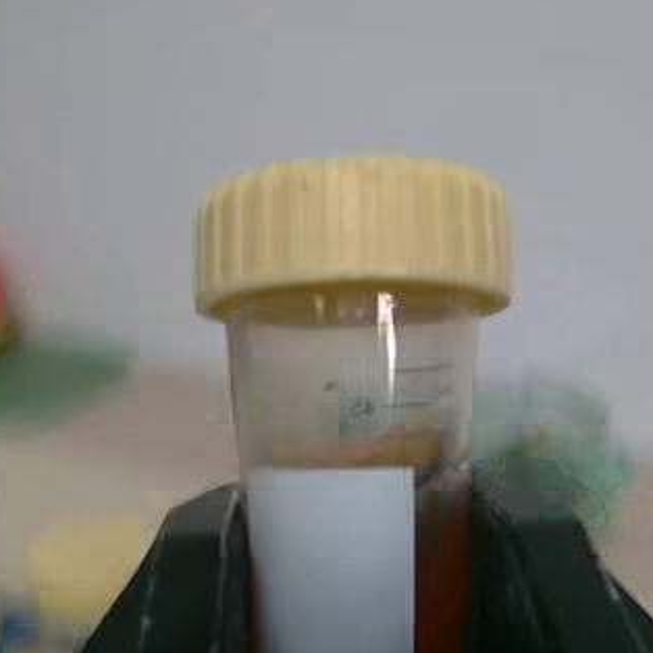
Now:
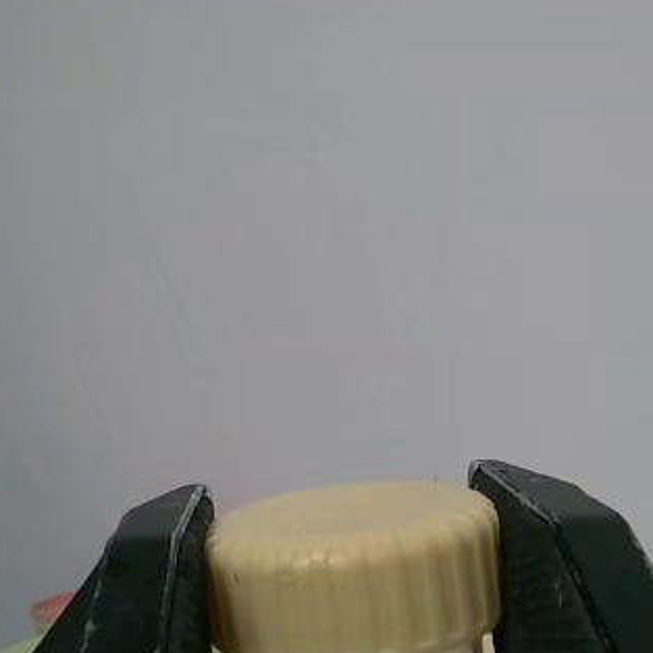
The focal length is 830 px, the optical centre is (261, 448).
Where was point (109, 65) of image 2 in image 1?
out of view
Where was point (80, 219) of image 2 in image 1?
out of view
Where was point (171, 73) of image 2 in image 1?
out of view
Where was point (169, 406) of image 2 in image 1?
out of view
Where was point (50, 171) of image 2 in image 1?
out of view
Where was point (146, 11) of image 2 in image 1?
out of view
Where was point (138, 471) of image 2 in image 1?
out of view
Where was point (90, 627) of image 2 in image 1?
on the gripper
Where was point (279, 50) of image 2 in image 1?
out of view
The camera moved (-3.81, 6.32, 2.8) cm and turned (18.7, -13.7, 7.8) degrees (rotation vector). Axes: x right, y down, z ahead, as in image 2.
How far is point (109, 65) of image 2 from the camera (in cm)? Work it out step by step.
Match in image 1: out of view, so can't triangulate
Estimated depth ≈ 79.9 cm
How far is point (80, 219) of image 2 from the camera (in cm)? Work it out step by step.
Match in image 1: out of view, so can't triangulate
Estimated depth ≈ 84.5 cm
